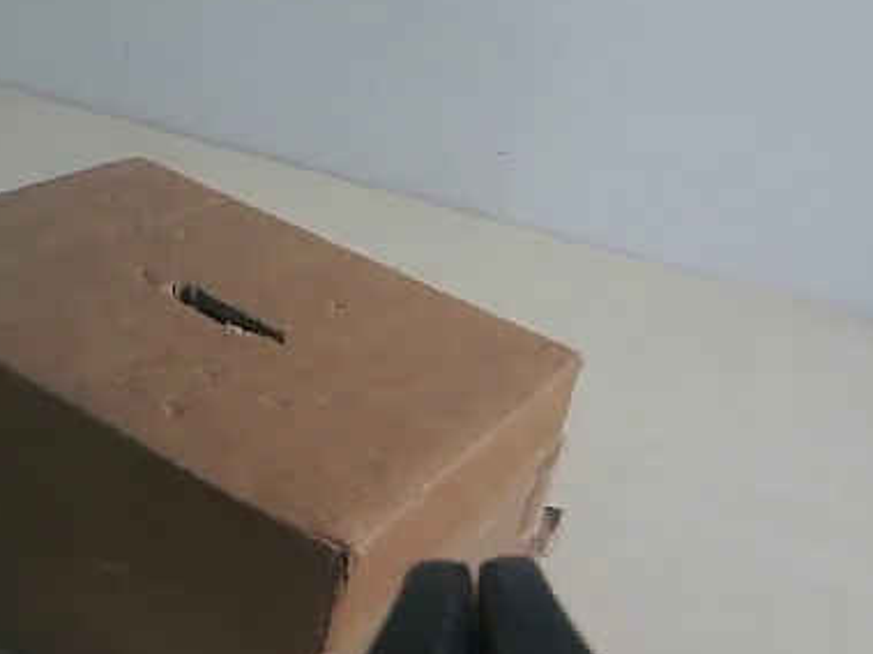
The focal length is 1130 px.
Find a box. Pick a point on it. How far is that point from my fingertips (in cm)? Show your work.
Where the fingertips would meet: at (471, 647), depth ~ 12.0 cm
Box: at (162, 431), depth ~ 28.4 cm
Forward = object depth - fingertip depth = 28.4 - 12.0 = 16.4 cm
Right of the fingertips ~ -7.5 cm
Down from the fingertips ~ -0.8 cm
Total distance = sqrt(forward**2 + right**2 + down**2) = sqrt(16.4**2 + (-7.5)**2 + (-0.8)**2) = 18.1 cm
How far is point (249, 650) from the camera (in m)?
0.281
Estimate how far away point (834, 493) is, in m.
0.512
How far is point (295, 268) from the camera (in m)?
0.374
